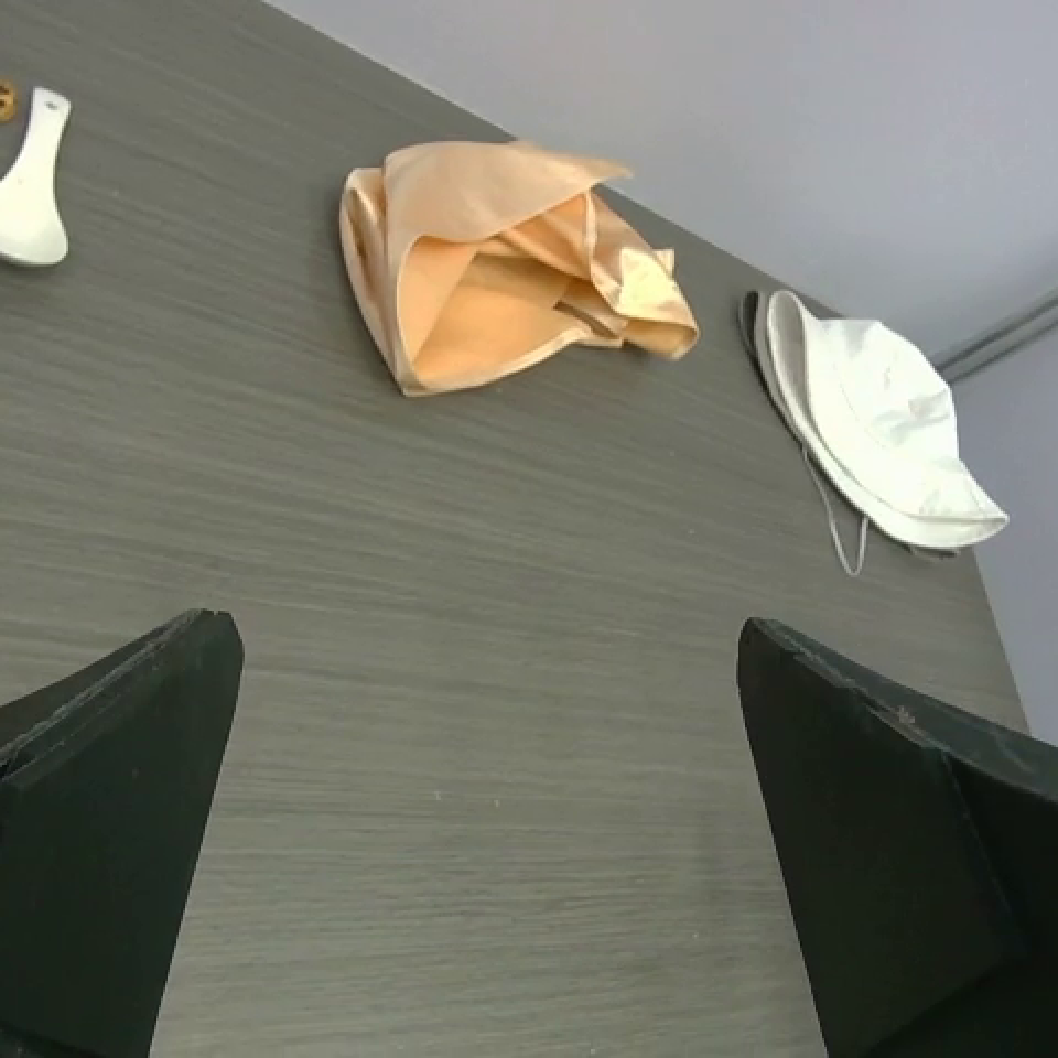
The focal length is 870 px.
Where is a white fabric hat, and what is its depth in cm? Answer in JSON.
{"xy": [851, 386], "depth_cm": 78.7}
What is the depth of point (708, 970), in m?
0.469
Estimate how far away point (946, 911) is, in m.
0.082
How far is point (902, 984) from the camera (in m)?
0.091
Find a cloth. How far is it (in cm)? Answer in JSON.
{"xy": [490, 263], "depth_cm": 57.2}
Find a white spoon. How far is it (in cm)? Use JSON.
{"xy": [14, 221], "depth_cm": 40.4}
